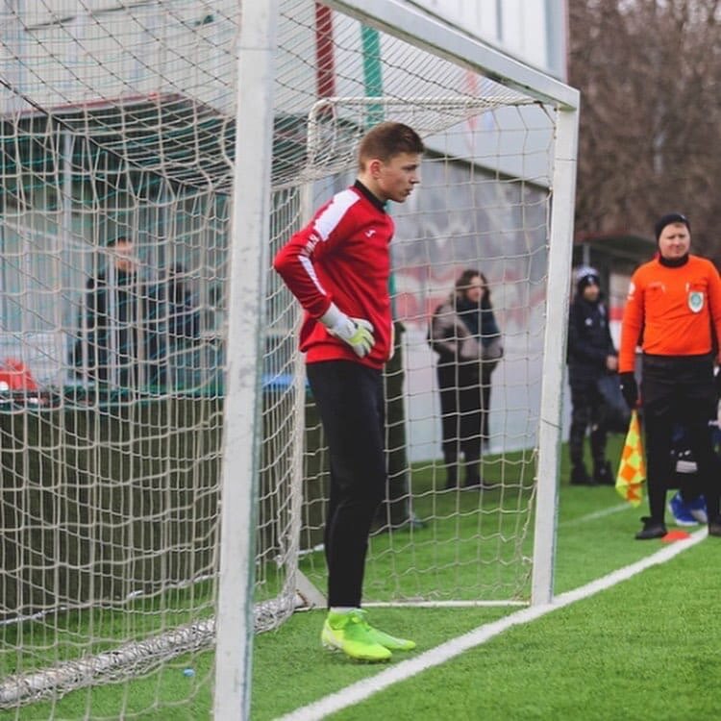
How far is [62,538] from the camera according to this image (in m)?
11.9

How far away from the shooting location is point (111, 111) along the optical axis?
10.9 m

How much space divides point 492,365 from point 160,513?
11.4 metres

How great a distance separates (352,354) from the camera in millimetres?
10117

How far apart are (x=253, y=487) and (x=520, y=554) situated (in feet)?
21.4

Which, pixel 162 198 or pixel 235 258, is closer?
pixel 235 258

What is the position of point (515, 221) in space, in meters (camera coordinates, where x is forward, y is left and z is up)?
(30.91, -1.71, 1.53)

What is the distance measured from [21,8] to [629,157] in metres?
43.1

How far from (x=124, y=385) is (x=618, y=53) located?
1616 inches

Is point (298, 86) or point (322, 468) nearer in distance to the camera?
point (298, 86)

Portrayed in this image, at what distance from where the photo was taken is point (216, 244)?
13.6m

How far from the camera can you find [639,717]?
27.1 ft

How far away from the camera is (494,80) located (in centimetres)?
1143

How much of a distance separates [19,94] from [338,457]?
1.76 metres

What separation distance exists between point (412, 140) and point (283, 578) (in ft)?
11.1

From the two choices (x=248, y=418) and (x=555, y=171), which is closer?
(x=248, y=418)

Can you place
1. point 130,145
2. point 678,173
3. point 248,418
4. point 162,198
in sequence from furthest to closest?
point 678,173, point 162,198, point 130,145, point 248,418

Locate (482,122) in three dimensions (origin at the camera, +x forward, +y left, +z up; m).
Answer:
(18.45, -0.80, 1.57)

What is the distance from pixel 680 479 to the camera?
19172 millimetres

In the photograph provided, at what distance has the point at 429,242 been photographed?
28.9m

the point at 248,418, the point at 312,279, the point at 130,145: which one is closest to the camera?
the point at 248,418

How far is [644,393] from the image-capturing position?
56.7ft

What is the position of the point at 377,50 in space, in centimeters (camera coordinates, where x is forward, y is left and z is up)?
(1123, -7, 124)
